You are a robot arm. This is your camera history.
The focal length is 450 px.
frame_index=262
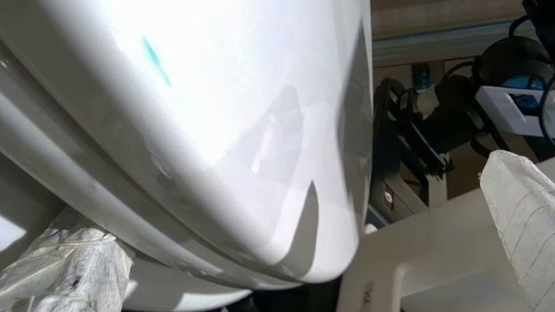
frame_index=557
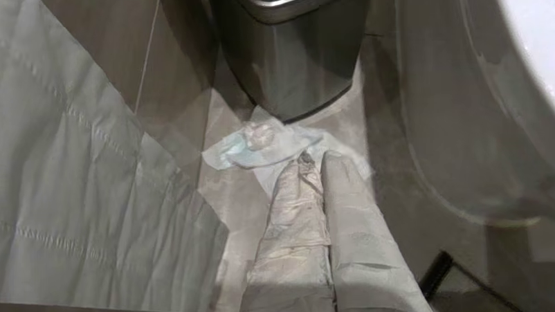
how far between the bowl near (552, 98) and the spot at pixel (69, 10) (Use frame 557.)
around 34.6 centimetres

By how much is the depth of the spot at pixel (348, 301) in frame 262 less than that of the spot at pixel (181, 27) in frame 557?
25.7 centimetres

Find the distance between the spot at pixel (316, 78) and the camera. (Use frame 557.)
around 65.8 centimetres

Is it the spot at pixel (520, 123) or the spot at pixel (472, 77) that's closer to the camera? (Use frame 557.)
the spot at pixel (520, 123)

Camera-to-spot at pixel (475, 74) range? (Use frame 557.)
around 41.0 centimetres

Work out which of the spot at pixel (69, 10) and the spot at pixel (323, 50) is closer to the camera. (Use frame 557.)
the spot at pixel (69, 10)

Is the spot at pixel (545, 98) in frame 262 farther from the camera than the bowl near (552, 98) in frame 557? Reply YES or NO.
YES

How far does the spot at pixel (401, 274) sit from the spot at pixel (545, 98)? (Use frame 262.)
around 28.7 centimetres

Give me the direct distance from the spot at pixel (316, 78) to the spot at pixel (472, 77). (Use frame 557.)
around 27.1 centimetres

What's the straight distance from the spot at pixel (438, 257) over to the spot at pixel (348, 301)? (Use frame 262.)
around 7.9 centimetres

